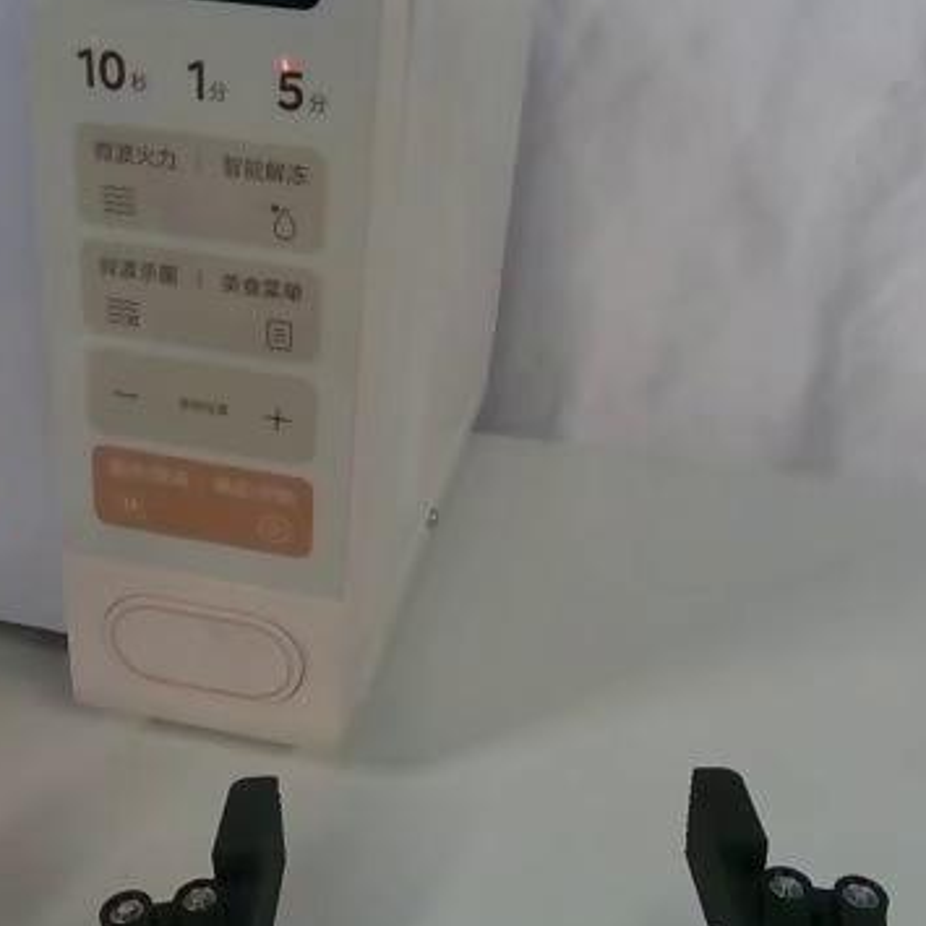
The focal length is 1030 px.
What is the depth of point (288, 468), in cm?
25.1
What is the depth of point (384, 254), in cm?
23.1
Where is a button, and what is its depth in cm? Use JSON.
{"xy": [204, 650], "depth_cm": 28.0}
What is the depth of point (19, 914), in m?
0.247
